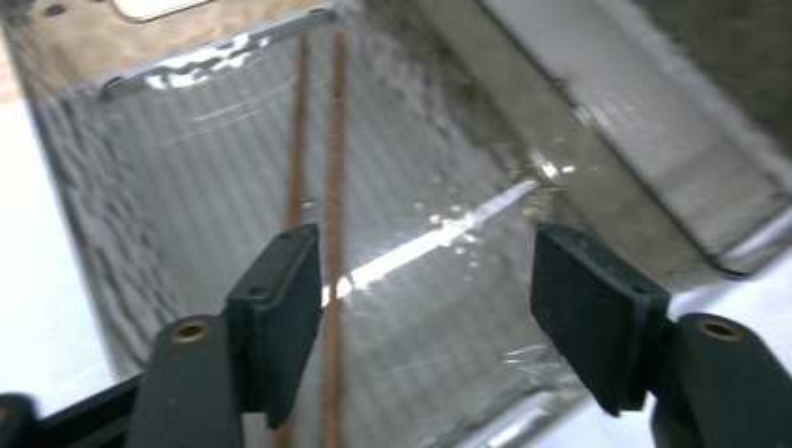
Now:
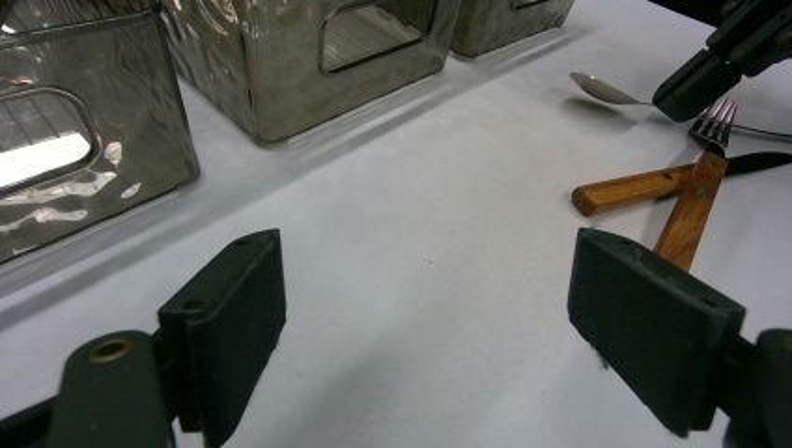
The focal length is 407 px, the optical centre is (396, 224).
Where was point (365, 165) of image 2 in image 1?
hidden
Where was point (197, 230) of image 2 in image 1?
[561, 416]
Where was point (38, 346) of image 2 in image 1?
out of view
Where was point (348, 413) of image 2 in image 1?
out of view
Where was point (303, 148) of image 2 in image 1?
hidden
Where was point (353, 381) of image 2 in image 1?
out of view
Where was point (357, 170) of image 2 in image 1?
hidden
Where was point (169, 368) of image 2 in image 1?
on the gripper
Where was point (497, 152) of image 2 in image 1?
out of view
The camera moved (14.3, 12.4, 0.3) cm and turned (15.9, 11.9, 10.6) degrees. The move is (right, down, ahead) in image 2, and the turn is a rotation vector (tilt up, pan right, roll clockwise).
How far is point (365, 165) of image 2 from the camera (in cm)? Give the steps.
In image 1: hidden, so can't triangulate
Estimated depth ≈ 21.0 cm
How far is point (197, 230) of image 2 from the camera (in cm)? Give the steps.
In image 1: (561, 416)
Lens distortion: small
Without the rotation = (561, 416) rotated by (-15.9, -11.9, -10.6) degrees = (535, 524)
Parallax in x = 535 − 197 = 338 px
Pixels from centre = 535 − 396 = 139 px
Depth = (focal length × move right − pixels from centre × move ahead) / parallax = (407 × 14.3 − 139 × 0.3) / 338 = (5820.1 − 41.7) / 338 = 5778.4 / 338 = 17.1 cm
